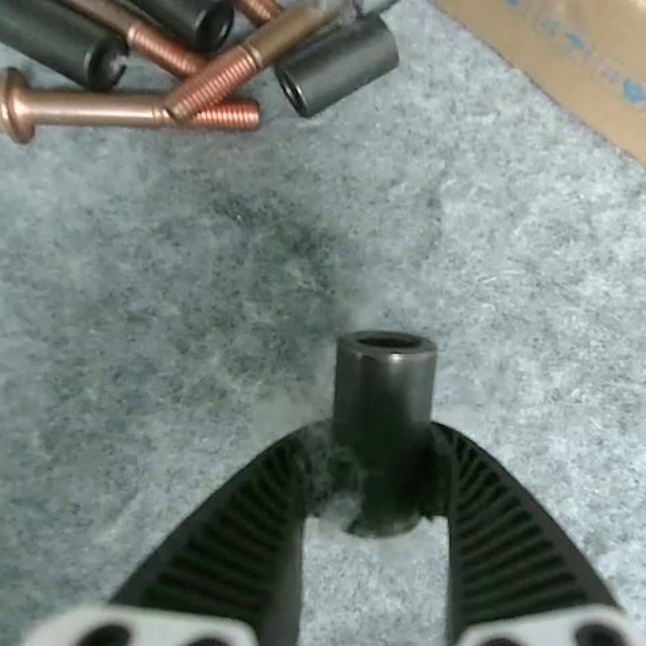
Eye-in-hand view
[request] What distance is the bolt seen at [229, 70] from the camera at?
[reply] 0.18 meters.
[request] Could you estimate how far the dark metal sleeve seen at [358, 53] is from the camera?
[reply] 0.19 meters.
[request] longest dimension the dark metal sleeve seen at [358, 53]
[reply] 0.04 meters.
